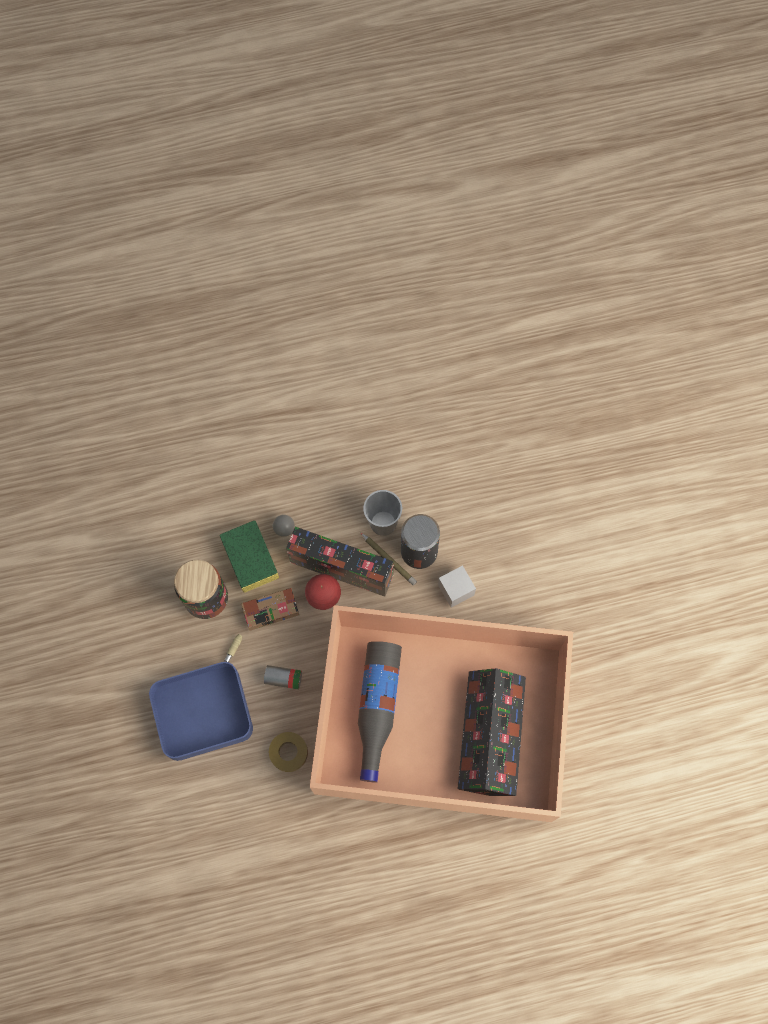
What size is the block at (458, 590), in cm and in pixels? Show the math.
Real size ≈ 5.4 cm
Opposite edges: (449, 573), (464, 600)
Size in the image = √((464 − 449)² + (600 − 573)²) = 31 px
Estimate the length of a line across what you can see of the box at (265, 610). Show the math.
Real size ≈ 8.9 cm
Opposite edges: (245, 617), (294, 601)
Size in the image = √((294 − 245)² + (617 − 601)²) = 52 px
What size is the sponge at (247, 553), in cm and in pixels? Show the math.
Real size ≈ 11.4 cm
Opposite edges: (237, 527), (261, 585)
Size in the image = √((261 − 237)² + (585 − 527)²) = 63 px
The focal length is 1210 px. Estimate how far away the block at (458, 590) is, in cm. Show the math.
Depth = focal length × real size ÷ size in the image = 1210 × 5.4 ÷ 31 = 210.8 cm
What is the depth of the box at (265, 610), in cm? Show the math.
Depth = focal length × real size ÷ size in the image = 1210 × 8.9 ÷ 52 = 207.1 cm
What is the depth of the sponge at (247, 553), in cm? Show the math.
Depth = focal length × real size ÷ size in the image = 1210 × 11.4 ÷ 63 = 219.0 cm
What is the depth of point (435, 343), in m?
2.310
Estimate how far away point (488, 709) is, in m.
1.998
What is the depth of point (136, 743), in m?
2.077
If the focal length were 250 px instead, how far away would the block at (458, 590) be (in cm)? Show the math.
Depth = focal length × real size ÷ size in the image = 250 × 5.4 ÷ 31 = 43.5 cm
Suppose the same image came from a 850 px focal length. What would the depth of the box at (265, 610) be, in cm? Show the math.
Depth = focal length × real size ÷ size in the image = 850 × 8.9 ÷ 52 = 145.5 cm
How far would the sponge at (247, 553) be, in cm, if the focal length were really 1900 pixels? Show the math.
Depth = focal length × real size ÷ size in the image = 1900 × 11.4 ÷ 63 = 343.8 cm
